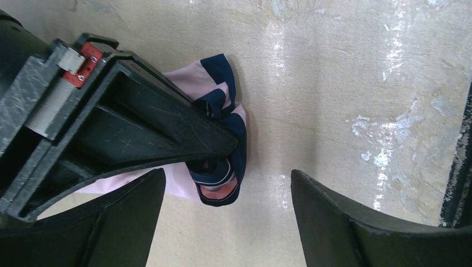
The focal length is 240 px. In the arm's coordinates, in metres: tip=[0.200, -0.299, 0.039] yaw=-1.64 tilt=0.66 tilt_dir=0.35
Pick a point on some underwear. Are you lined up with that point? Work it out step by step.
Underwear: at (240, 143)
Going straight down, the gripper lands at: (229, 172)
Offset right in the picture ≈ 0.003 m
Offset up in the picture ≈ 0.016 m
Picture right, in the arm's axes = (cos(yaw), sin(yaw)) = (cos(-1.64), sin(-1.64)) = (-0.069, -0.998)
Picture up, in the arm's axes = (-sin(yaw), cos(yaw)) = (0.998, -0.069)
Move = offset right × picture right + offset up × picture up = 0.003 × (-0.069, -0.998) + 0.016 × (0.998, -0.069) = (0.016, -0.004) m
Goal = tip + move = (0.200, -0.299) + (0.016, -0.004) = (0.216, -0.303) m
Length of the move = √(0.016² + (-0.004)²) = 0.016 m
Lined up (within 0.02 m)? 0.016 < 0.02, so yes
